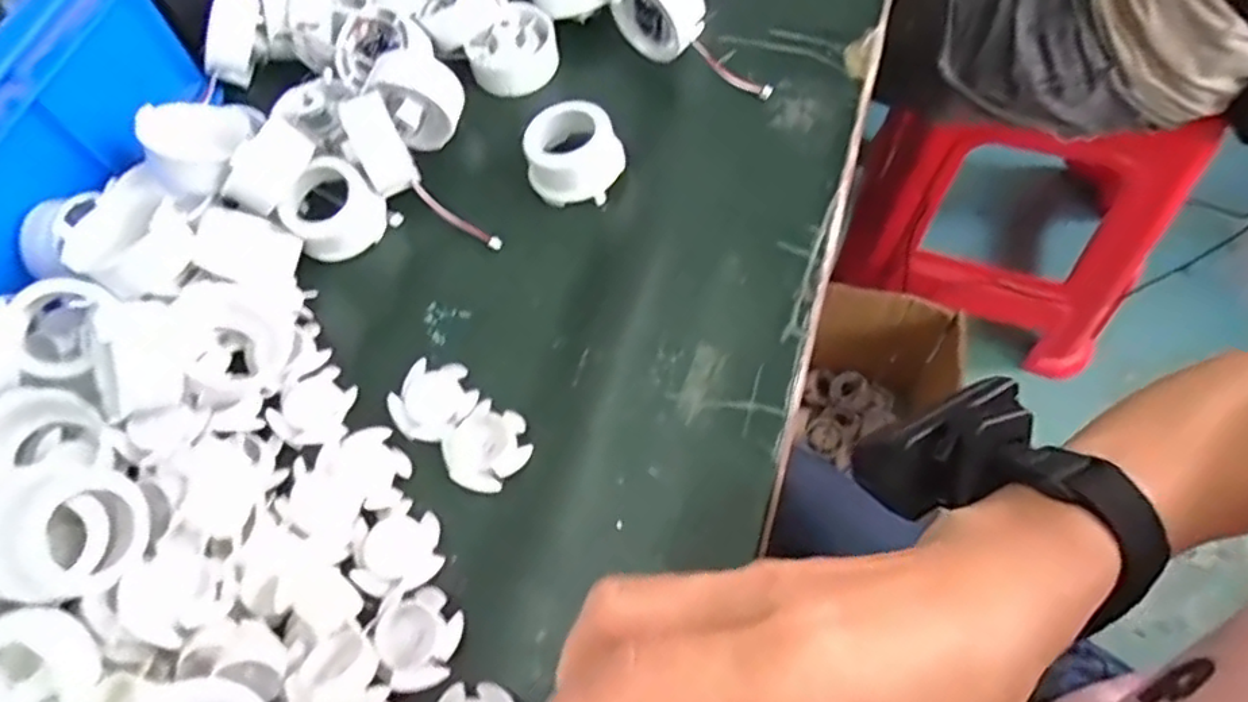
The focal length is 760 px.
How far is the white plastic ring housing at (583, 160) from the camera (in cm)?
42.8
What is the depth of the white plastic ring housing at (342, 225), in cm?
42.9
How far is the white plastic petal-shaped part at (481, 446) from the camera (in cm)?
36.5
